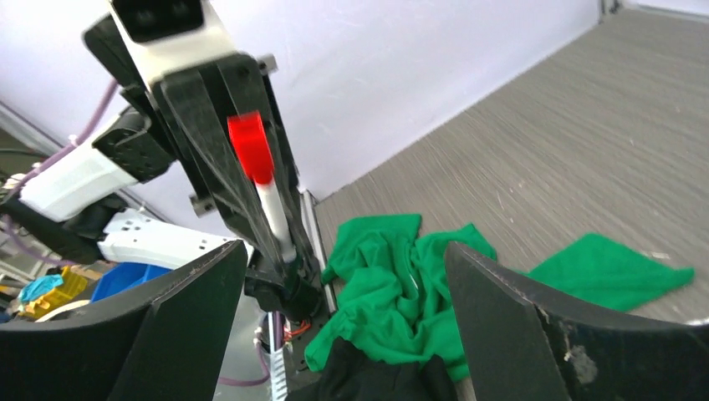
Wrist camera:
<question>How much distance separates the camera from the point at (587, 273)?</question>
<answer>393 millimeters</answer>
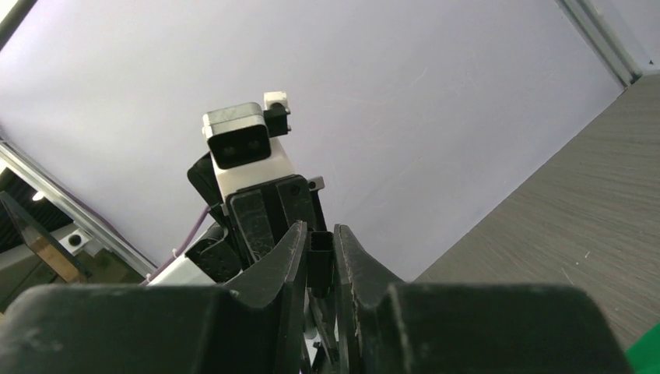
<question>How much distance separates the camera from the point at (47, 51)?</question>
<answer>662 millimeters</answer>
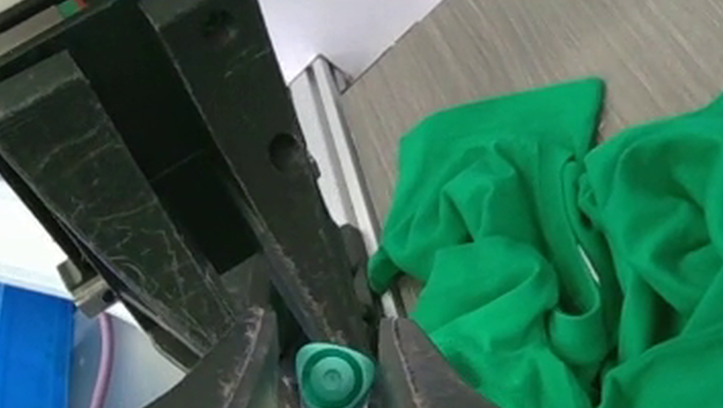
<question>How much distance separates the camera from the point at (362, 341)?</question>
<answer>205 millimeters</answer>
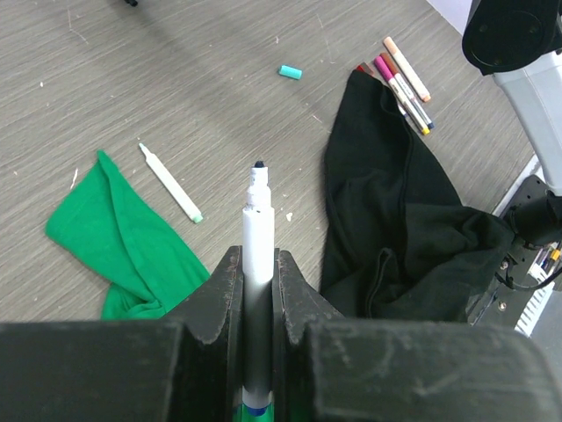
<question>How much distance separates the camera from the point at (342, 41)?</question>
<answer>591 millimeters</answer>
